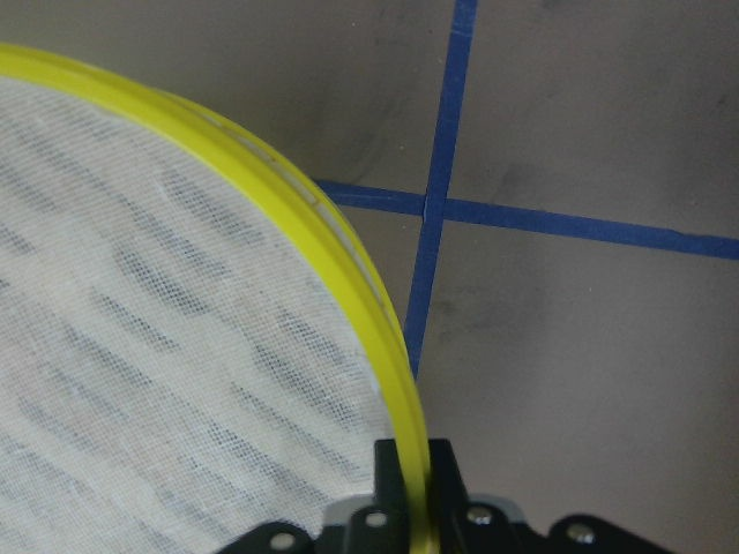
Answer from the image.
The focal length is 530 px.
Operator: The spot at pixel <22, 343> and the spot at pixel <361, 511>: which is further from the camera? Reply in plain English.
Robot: the spot at pixel <22, 343>
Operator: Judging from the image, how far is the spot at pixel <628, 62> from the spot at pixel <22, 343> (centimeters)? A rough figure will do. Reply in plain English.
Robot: About 26 cm.
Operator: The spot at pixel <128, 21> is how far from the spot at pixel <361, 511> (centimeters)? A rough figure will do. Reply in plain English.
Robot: It comes to 22 cm.
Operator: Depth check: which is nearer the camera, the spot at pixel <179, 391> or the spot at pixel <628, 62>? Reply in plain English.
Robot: Closer: the spot at pixel <179, 391>
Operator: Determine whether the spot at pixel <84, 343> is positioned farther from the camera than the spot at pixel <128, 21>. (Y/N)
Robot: N
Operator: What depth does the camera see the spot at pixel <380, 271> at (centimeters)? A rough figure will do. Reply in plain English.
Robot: Depth: 25 cm.
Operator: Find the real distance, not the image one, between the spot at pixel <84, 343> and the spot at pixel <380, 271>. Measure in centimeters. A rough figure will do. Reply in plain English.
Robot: 13 cm or so.
